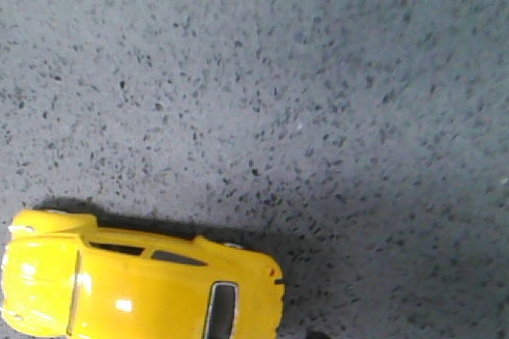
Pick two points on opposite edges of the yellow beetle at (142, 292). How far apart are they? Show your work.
Actual span ≈ 10.1 cm
Opposite edges: (2, 265), (279, 319)
Apparent span = √((279 - 2)² + (319 - 265)²) = 282 px
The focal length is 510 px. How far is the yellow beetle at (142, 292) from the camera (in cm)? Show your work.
Depth = focal length · actual span / apparent span = 510 · 10.1 / 282 = 18.3 cm
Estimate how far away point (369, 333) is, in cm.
19.0
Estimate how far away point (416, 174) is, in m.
0.182
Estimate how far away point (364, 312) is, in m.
0.190
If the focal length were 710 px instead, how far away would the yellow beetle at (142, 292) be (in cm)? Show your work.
Depth = focal length · actual span / apparent span = 710 · 10.1 / 282 = 25.4 cm
